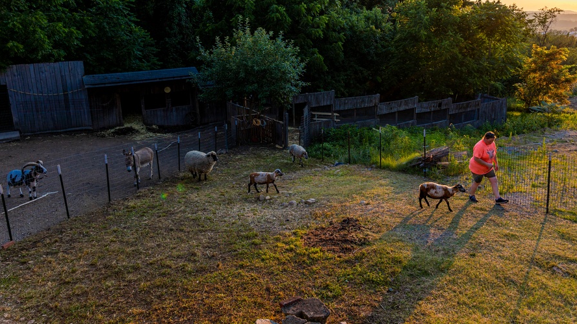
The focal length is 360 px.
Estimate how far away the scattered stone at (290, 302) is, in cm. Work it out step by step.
Edge pixels: (279, 305), (301, 297)
Physical span ≈ 36.4 cm
Span in pixels = sqrt((301 - 279)^2 + (305 - 297)^2) = 23 px
Distance = focal length * physical span / span in pixels = 360 * 36.4 / 23 = 569.7 cm
